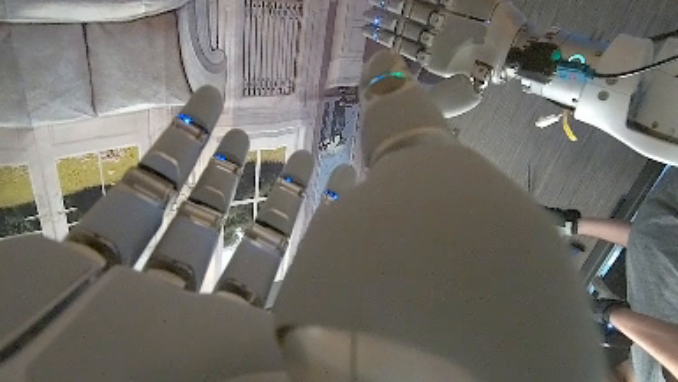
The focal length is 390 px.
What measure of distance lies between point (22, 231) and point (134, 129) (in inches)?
10.21

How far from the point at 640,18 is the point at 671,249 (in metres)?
0.867

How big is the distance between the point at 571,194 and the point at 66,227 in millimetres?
2031

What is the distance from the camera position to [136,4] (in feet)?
2.095

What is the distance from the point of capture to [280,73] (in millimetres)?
862

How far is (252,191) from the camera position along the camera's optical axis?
93.9 centimetres

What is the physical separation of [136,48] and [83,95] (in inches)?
4.71

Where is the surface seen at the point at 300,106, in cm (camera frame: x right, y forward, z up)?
(-9.7, 92.6, 18.4)

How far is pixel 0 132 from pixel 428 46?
656 mm

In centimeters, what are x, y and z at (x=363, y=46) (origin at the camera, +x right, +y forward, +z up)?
(5.2, 97.0, 32.1)

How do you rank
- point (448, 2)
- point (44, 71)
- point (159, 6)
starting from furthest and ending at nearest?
point (159, 6) → point (44, 71) → point (448, 2)

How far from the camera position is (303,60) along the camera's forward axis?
34.84 inches

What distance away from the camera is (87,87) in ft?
2.058

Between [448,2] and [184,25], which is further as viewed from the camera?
[184,25]

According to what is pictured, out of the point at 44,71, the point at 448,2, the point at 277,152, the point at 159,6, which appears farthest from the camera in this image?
the point at 277,152

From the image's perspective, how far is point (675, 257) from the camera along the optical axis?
118.0cm

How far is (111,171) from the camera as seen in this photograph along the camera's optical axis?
0.714 meters

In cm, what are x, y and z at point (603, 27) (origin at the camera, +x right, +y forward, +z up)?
(100.8, 167.2, 58.4)

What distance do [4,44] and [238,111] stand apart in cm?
41.2

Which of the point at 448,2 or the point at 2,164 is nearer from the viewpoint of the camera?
the point at 448,2

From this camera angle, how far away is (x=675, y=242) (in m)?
1.183

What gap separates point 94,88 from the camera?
0.636 meters
